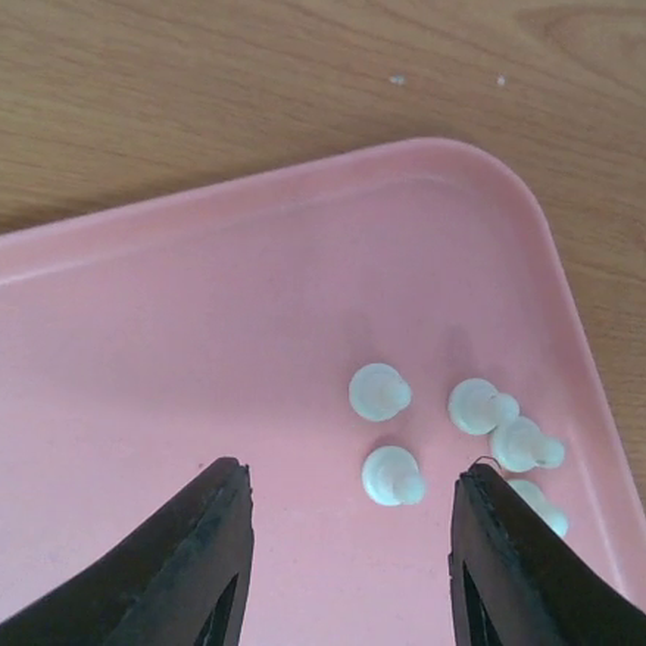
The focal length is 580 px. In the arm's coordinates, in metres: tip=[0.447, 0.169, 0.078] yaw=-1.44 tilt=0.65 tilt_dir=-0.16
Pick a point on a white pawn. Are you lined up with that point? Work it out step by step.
White pawn: at (392, 480)
Where the gripper would land if lowered vertically: (311, 454)
Offset right in the image ≈ 0.021 m
Offset up in the image ≈ -0.007 m
Image right, in the arm's axes = (cos(yaw), sin(yaw)) = (cos(-1.44), sin(-1.44)) = (0.130, -0.991)
Image up, in the arm's axes = (-sin(yaw), cos(yaw)) = (0.991, 0.130)
Move = offset right × image right + offset up × image up = 0.021 × (0.130, -0.991) + (-0.007) × (0.991, 0.130) = (-0.004, -0.022) m
Goal = tip + move = (0.447, 0.169) + (-0.004, -0.022) = (0.443, 0.147) m
Distance to move = √((-0.004)² + (-0.022)²) = 0.022 m
Lined up (within 0.02 m)? 0.022 ≥ 0.02, so no
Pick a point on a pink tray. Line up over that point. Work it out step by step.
Pink tray: at (72, 362)
Where the gripper would land if lowered vertically: (311, 454)
Offset right in the image ≈ -0.062 m
Offset up in the image ≈ 0.023 m
Image right, in the arm's axes = (cos(yaw), sin(yaw)) = (cos(-1.44), sin(-1.44)) = (0.130, -0.991)
Image up, in the arm's axes = (-sin(yaw), cos(yaw)) = (0.991, 0.130)
Move = offset right × image right + offset up × image up = -0.062 × (0.130, -0.991) + 0.023 × (0.991, 0.130) = (0.015, 0.064) m
Goal = tip + move = (0.447, 0.169) + (0.015, 0.064) = (0.462, 0.233) m
Distance to move = √(0.015² + 0.064²) = 0.066 m
Lined up before the move (within 0.02 m)? 0.066 ≥ 0.02, so no
